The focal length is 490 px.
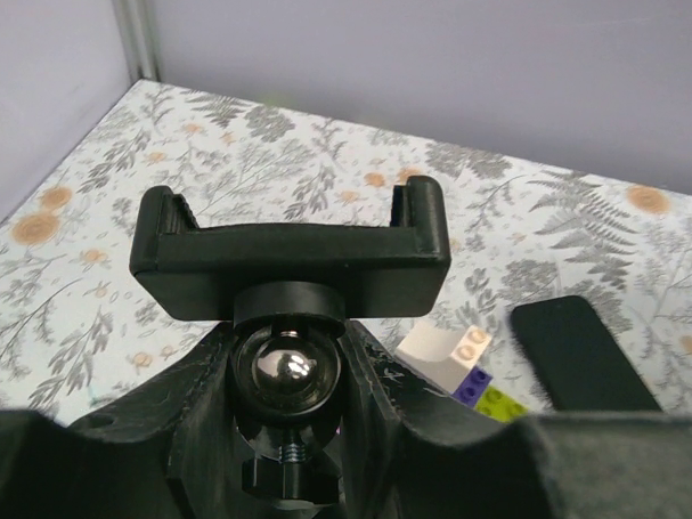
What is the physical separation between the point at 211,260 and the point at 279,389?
32 mm

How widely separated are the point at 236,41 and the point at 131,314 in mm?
342

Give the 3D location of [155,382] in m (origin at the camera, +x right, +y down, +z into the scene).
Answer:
(-0.036, 0.023, 0.089)

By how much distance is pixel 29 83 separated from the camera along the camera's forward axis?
42.6cm

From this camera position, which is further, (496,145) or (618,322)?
(496,145)

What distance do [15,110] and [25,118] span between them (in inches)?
0.58

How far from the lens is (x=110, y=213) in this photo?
43.7cm

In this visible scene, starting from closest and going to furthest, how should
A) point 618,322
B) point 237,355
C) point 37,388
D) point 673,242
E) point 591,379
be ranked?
point 237,355
point 37,388
point 591,379
point 618,322
point 673,242

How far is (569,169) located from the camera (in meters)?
0.575

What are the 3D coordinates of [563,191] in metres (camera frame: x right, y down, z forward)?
(0.220, -0.069, 0.520)

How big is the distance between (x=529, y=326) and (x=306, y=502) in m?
0.332

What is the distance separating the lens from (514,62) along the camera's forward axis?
0.505 meters

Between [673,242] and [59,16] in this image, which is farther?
[673,242]

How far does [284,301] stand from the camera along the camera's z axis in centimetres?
10.8

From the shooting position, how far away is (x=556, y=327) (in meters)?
0.399

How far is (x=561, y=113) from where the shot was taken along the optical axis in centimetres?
53.3

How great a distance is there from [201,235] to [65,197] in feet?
1.355

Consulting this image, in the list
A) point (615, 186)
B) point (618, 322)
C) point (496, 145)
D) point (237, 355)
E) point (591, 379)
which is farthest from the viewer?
point (496, 145)

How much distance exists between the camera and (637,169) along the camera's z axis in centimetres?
55.8

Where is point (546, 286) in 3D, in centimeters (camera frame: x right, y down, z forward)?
(17.1, 2.4, 43.6)

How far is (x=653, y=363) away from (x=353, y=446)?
39.2cm

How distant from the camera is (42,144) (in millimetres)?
460

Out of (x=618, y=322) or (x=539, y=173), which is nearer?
(x=618, y=322)
